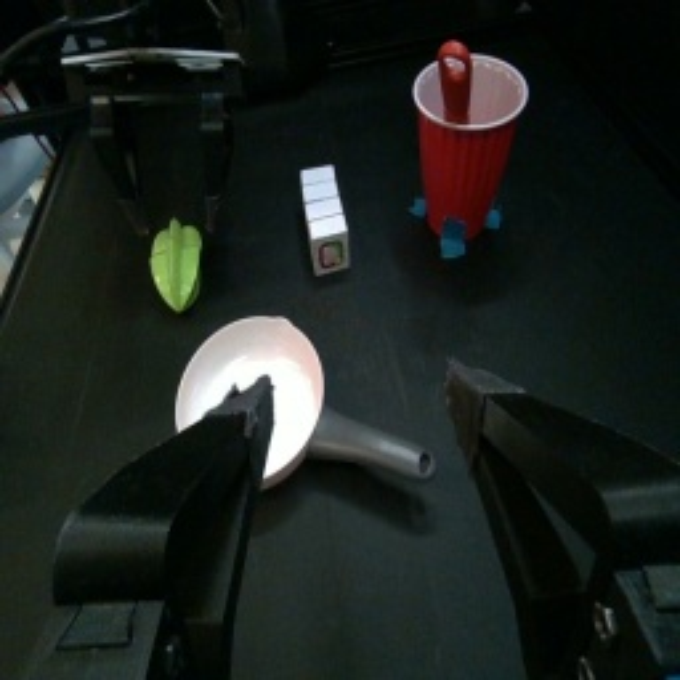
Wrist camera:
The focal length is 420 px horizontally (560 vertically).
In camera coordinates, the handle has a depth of 300 mm.
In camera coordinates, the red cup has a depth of 342 mm.
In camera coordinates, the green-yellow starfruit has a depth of 411 mm.
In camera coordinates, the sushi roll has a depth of 407 mm.
